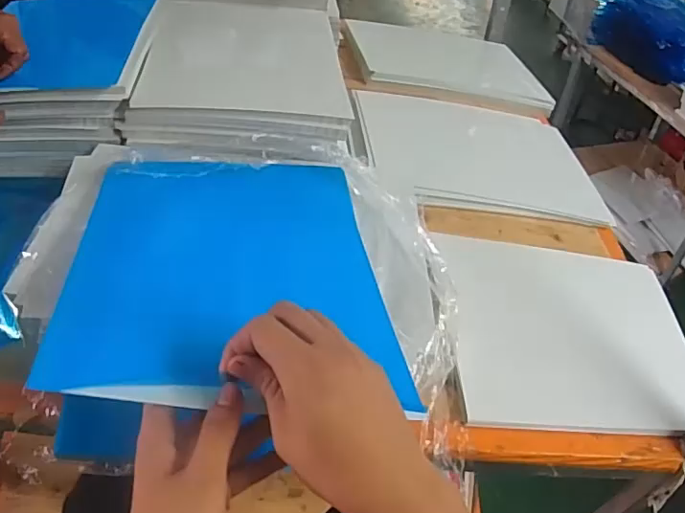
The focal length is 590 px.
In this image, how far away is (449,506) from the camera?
295 mm

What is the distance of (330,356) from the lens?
30.6 centimetres

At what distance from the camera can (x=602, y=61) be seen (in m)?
1.784

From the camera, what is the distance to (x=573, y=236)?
2.541ft

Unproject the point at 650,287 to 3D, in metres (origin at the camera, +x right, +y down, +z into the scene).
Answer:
(0.426, 0.018, 0.724)

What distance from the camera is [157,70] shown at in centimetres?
132.3

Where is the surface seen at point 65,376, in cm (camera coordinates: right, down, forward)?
(-16.1, 6.8, 31.1)

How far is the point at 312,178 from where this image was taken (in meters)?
0.629

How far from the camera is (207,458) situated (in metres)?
0.298

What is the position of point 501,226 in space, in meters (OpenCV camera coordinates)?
(0.210, -0.045, 0.753)

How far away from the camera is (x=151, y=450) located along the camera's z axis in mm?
312

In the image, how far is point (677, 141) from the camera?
9.182ft
